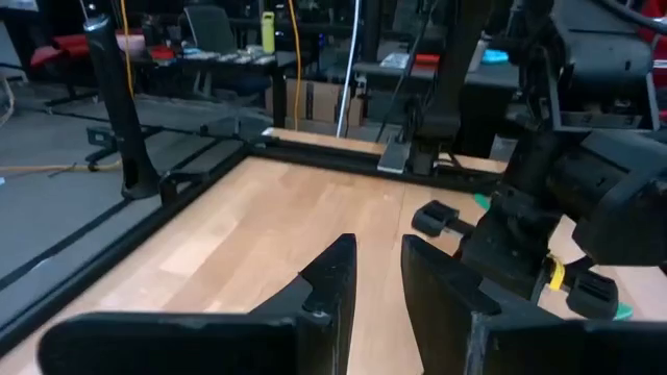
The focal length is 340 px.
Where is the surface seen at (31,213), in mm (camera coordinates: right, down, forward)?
(-1766, 128, 1933)

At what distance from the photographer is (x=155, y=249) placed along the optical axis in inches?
17.96

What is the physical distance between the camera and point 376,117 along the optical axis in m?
3.442

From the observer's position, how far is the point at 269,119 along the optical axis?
3337mm

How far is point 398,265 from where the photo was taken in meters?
0.456

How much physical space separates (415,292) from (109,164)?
2.988 m

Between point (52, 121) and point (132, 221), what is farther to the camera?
point (52, 121)

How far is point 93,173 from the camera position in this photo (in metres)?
2.376

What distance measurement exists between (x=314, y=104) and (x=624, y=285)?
3.225 metres

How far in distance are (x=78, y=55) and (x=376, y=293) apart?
2559 mm

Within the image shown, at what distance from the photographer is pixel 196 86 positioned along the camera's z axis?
3045 mm

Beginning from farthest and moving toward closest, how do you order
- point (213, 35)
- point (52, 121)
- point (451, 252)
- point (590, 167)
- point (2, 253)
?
1. point (52, 121)
2. point (213, 35)
3. point (2, 253)
4. point (451, 252)
5. point (590, 167)

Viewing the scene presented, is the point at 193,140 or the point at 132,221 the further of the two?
the point at 193,140

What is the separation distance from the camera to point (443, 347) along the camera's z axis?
67 mm

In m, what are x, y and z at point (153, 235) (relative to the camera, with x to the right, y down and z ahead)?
(-0.261, 0.064, 0.479)

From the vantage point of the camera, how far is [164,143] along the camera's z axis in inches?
115.77

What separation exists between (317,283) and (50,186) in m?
2.833

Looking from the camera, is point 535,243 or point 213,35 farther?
point 213,35

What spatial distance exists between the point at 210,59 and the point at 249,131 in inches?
49.92

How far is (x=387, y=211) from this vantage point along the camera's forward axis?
22.36 inches

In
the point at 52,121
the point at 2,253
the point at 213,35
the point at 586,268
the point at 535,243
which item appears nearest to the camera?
the point at 535,243

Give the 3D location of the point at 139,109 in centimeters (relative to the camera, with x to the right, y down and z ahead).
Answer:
(-214.0, -87.9, 362.7)

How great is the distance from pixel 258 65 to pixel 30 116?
2.916 metres
